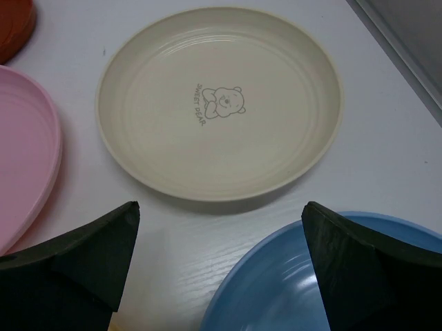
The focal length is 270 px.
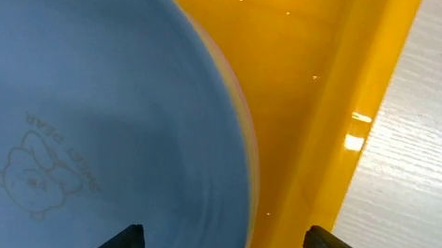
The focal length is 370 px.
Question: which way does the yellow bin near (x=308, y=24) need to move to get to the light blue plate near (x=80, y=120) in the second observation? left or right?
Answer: Left

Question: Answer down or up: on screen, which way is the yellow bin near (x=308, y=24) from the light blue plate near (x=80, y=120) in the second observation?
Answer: Up

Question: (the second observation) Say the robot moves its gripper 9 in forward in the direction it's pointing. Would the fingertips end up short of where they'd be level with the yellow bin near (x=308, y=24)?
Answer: No

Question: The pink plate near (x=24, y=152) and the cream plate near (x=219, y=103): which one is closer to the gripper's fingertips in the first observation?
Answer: The cream plate

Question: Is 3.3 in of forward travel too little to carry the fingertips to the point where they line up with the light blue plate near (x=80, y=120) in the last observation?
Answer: No

